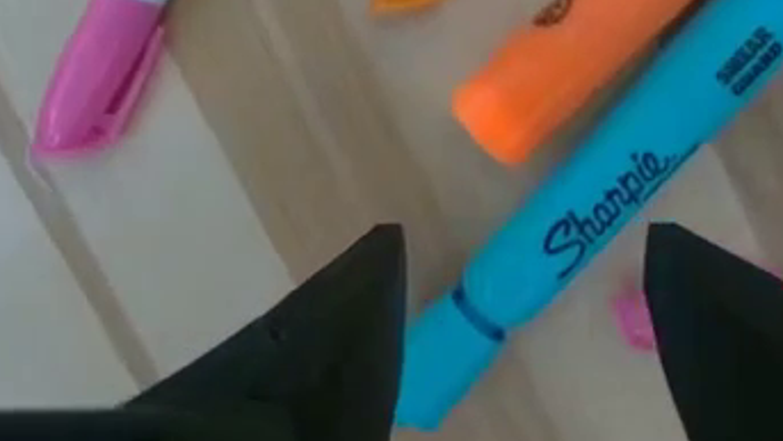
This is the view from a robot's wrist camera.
Q: Should a gripper that must stay clear of the pink highlighter at pixel (115, 46) avoid moving left from the orange marker at pixel (606, 17), as seen by the camera?
A: yes
Q: Is the statement 'the pink highlighter at pixel (115, 46) is to the right of the gripper, as the camera sees it' false or true?
A: false
